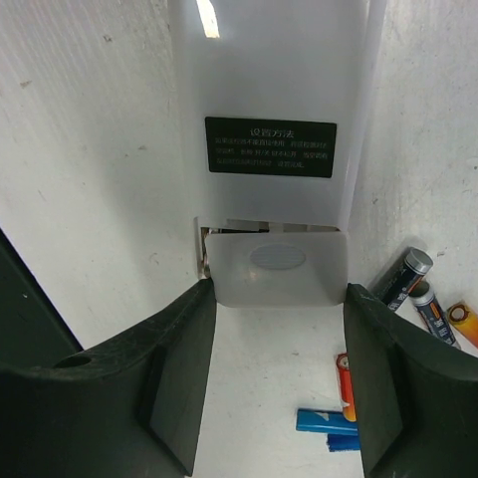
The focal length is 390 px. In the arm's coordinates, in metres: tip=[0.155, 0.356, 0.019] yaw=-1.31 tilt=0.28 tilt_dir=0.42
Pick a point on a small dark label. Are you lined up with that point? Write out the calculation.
Small dark label: pixel (244, 146)
Going straight down, the gripper lands at: (279, 287)
Offset right in the image ≈ -0.010 m
Offset up in the image ≈ 0.057 m
Image right, in the arm's axes = (cos(yaw), sin(yaw)) = (cos(-1.31), sin(-1.31)) = (0.258, -0.966)
Image up, in the arm's axes = (-sin(yaw), cos(yaw)) = (0.966, 0.258)
Move = offset right × image right + offset up × image up = -0.010 × (0.258, -0.966) + 0.057 × (0.966, 0.258) = (0.052, 0.024) m
Target = tip + move = (0.155, 0.356) + (0.052, 0.024) = (0.207, 0.380) m
Distance to move = √(0.052² + 0.024²) = 0.057 m
Lined up (within 0.02 m)? 0.057 ≥ 0.02, so no
